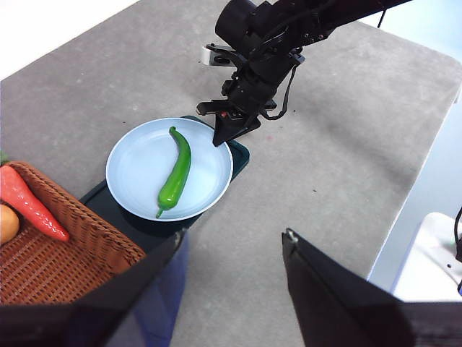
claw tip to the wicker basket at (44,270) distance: 0.422 m
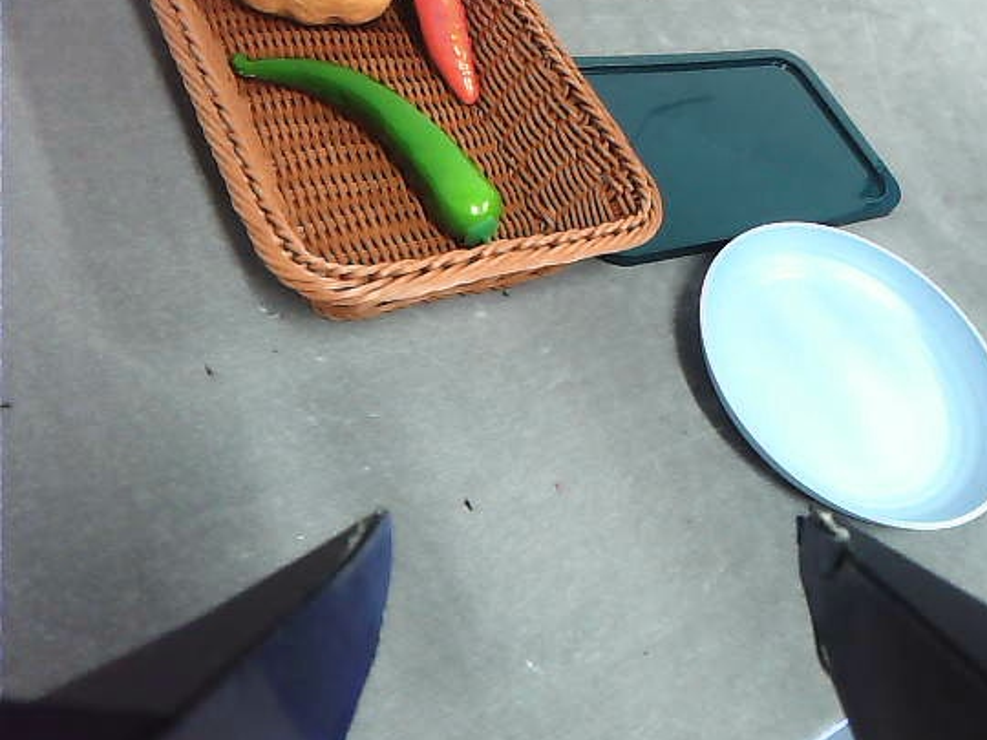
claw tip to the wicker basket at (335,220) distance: 0.314 m
